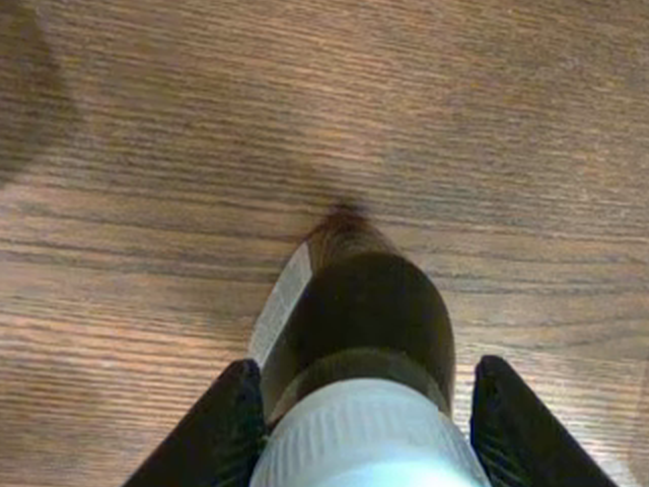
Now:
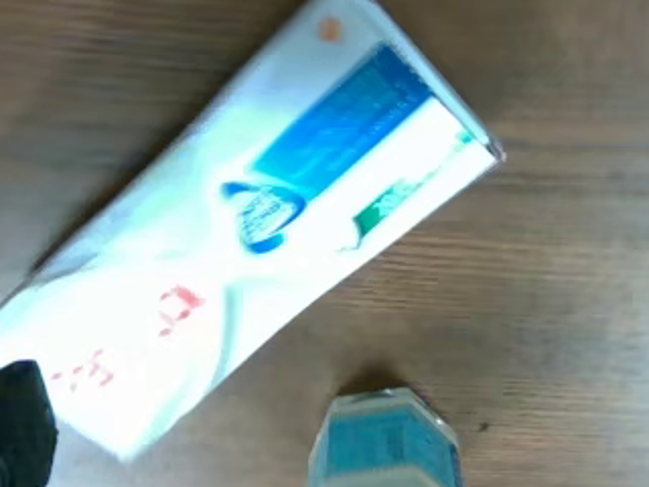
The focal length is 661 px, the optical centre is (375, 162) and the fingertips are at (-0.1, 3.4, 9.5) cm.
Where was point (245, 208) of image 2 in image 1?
out of view
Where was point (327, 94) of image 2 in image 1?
out of view
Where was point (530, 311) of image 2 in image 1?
[50, 400]
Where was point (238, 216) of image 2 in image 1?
out of view
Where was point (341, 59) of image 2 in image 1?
out of view
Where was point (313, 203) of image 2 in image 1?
out of view
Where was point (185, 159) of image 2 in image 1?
out of view
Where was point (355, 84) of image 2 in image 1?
out of view
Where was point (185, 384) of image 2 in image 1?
out of view
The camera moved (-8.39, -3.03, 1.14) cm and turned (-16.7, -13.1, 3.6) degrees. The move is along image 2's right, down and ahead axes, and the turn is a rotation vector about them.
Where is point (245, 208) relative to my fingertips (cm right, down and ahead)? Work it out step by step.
Match in image 1: out of view, so can't triangulate
Estimated depth ≈ 14.2 cm
Right of the camera = (x − centre x) × depth / focal length = (245 − 375) × 14.2 / 661 = -2.8 cm
Down from the camera = (y − centre y) × depth / focal length = (208 − 162) × 14.2 / 661 = 1.0 cm
From the fingertips = (right, down, depth) − fingertips = (-2.8, 1.0, 14.2) − (-0.1, 3.4, 9.5) = (-2.7, -2.4, 4.7) cm
Between the fingers? no
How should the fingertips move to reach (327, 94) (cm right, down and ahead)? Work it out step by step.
Match in image 1: out of view, so can't triangulate
Estimated depth ≈ 13.3 cm
Right of the camera = (x − centre x) × depth / focal length = (327 − 375) × 13.3 / 661 = -1.0 cm
Down from the camera = (y − centre y) × depth / focal length = (94 − 162) × 13.3 / 661 = -1.4 cm
From the fingertips = (right, down, depth) − fingertips = (-1.0, -1.4, 13.3) − (-0.1, 3.4, 9.5) = (-0.9, -4.8, 3.8) cm
Between the fingers? no
